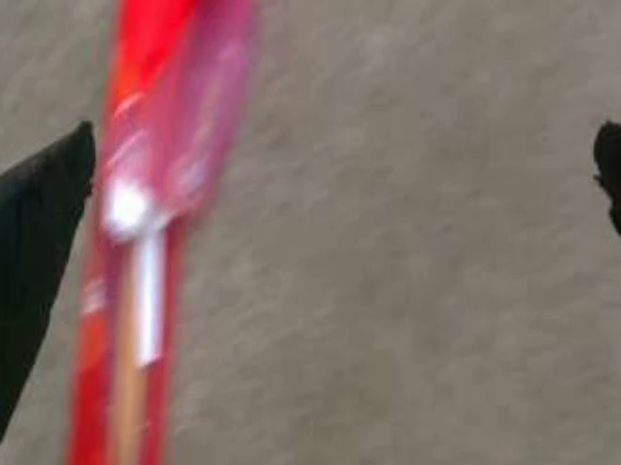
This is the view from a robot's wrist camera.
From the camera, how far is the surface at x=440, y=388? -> 27.0 cm
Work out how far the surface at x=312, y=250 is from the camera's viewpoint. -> 29.1 cm
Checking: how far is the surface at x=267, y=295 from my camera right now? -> 29.0 cm
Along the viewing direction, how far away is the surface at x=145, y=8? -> 28.2 cm
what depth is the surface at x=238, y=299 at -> 29.1 cm
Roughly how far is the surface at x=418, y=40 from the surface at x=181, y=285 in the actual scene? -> 14.8 cm
